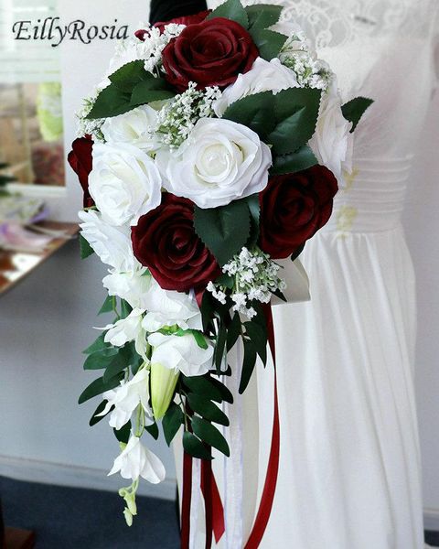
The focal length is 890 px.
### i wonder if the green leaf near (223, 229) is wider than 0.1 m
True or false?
false

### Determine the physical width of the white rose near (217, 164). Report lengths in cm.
about 9.3 cm

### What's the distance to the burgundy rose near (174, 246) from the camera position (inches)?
about 30.4 in

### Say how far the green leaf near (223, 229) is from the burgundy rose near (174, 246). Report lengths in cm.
about 4.7 cm

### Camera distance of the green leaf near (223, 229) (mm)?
about 760 mm

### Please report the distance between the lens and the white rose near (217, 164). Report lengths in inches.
about 29.4 in

